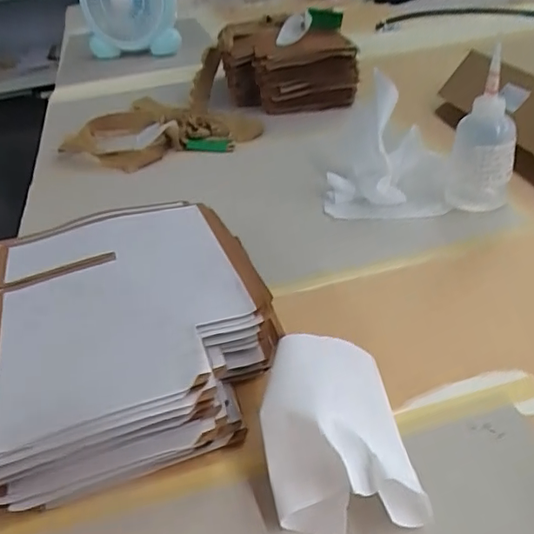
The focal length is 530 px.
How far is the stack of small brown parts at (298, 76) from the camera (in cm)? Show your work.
Edges: (224, 71), (359, 71)
Real size ≈ 22.8 cm
Size in pixels = 359 − 224 = 135 px
Depth = focal length × real size / size in pixels = 530 × 22.8 / 135 = 89.5 cm
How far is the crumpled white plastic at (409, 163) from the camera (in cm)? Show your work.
Edges: (376, 68), (376, 218)
Real size ≈ 16.8 cm
Size in pixels = 218 − 68 = 150 px
Depth = focal length × real size / size in pixels = 530 × 16.8 / 150 = 59.4 cm
